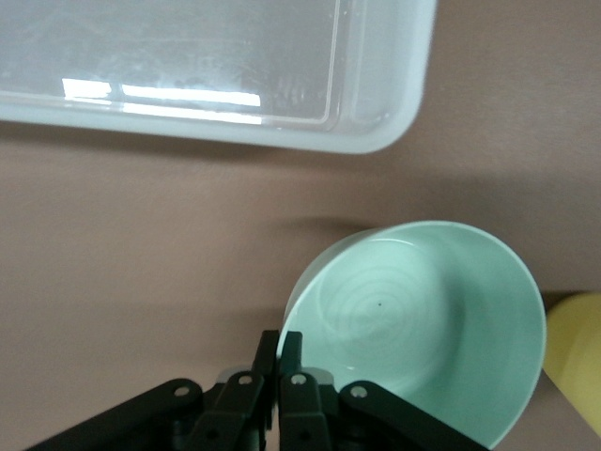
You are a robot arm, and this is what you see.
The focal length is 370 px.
distance camera to the cup seen at (577,347)	6.8 in.
the surface at (174,98) z distance from camera	7.2 in.
the bowl seen at (423,329) depth estimate	7.9 in.
estimated 3D distance, the bowl seen at (423,329) to the cup seen at (577,347)	2.8 in.
distance camera to the surface at (488,105)	7.2 in.
the surface at (523,224) distance from viewpoint	7.6 in.
real distance the surface at (490,223) to the surface at (158,67)	7.4 in.
